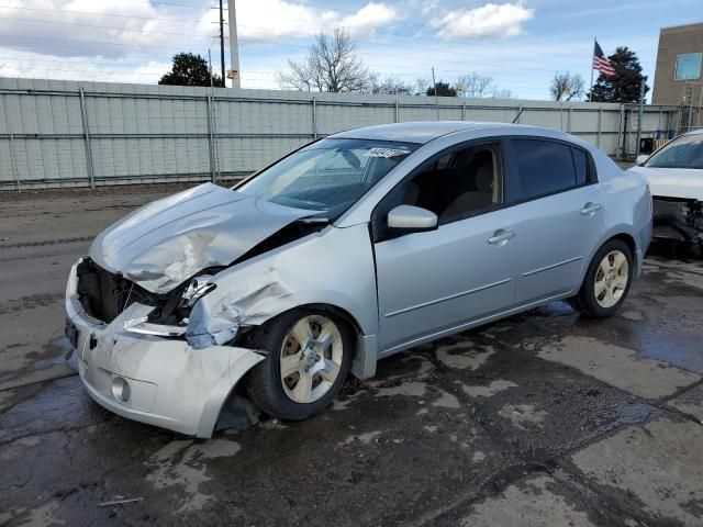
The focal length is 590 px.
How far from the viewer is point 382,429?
3.21 meters

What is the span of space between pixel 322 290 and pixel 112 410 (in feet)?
4.01

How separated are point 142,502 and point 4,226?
974 cm

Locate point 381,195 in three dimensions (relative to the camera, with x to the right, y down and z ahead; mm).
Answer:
(181, -405, 3521)

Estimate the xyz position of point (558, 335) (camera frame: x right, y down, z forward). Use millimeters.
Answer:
(1670, 580, 4734)

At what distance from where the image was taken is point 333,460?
2920mm

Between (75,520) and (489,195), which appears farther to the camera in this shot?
(489,195)

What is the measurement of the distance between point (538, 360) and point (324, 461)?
1.98 meters

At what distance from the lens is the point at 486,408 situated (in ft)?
11.3

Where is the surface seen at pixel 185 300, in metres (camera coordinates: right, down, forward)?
(-0.83, 0.18, 2.94)

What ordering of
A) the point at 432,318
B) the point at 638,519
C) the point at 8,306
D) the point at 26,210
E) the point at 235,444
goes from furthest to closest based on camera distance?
the point at 26,210 > the point at 8,306 > the point at 432,318 > the point at 235,444 > the point at 638,519

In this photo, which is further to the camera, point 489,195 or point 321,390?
point 489,195

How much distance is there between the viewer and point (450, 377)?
3.89 metres

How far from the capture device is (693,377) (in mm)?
3900

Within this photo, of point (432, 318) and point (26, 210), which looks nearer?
point (432, 318)

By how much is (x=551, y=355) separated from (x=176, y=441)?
2695 millimetres

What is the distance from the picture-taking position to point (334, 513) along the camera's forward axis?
2.52m

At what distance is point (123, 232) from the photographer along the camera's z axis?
11.9 feet

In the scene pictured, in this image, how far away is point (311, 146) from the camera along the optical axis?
4.76 meters

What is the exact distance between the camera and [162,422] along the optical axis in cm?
284

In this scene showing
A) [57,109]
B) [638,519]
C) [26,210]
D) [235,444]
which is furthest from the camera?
[57,109]

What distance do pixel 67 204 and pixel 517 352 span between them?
12.4 metres

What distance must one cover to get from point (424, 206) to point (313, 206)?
0.74 metres
